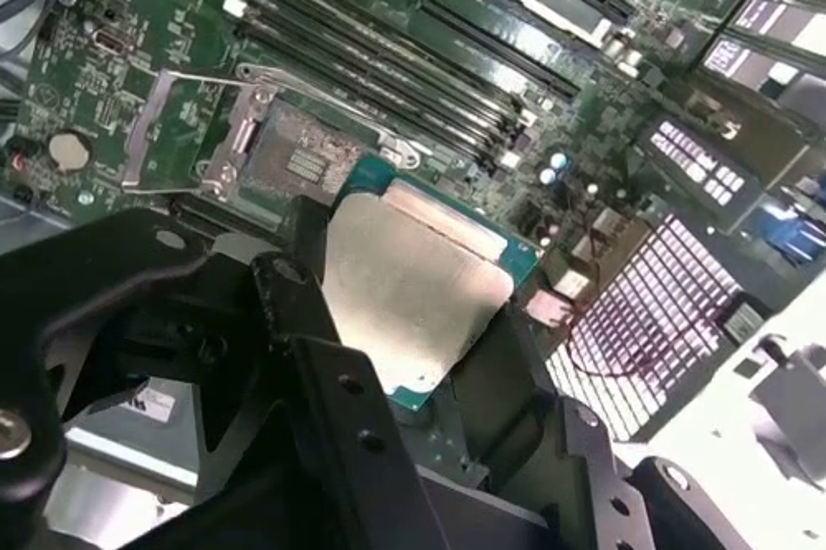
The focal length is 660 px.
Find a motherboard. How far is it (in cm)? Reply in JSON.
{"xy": [227, 63], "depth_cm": 32.0}
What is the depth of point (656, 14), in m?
0.303
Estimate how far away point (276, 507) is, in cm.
7.6
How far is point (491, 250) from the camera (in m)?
0.143
